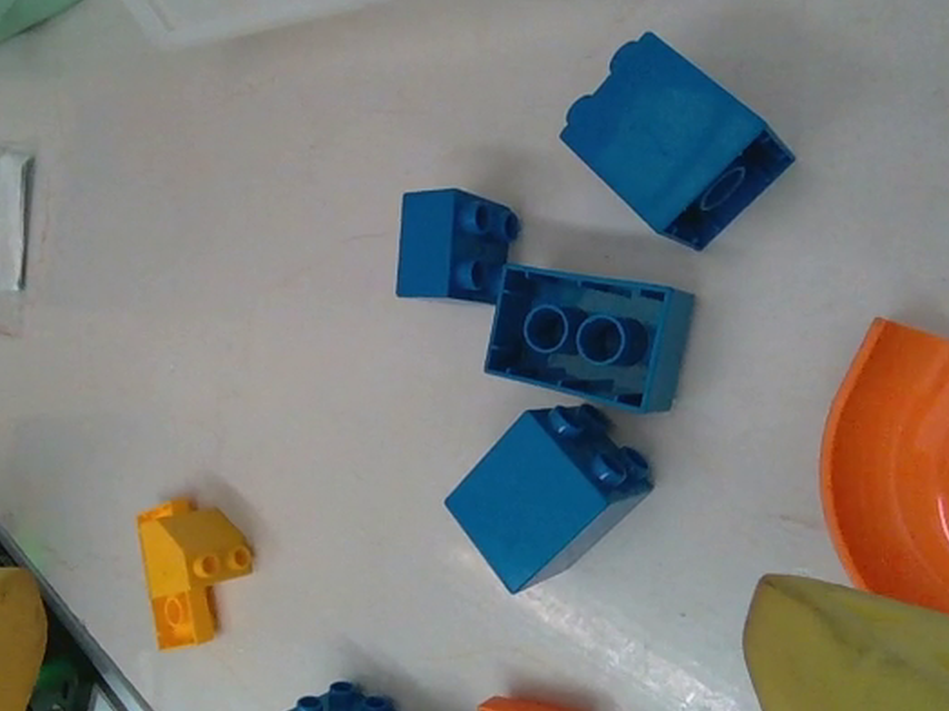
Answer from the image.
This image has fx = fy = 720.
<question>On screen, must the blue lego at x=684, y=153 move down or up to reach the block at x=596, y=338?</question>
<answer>down</answer>
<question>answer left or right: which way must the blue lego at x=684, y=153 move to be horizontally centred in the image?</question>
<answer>left</answer>
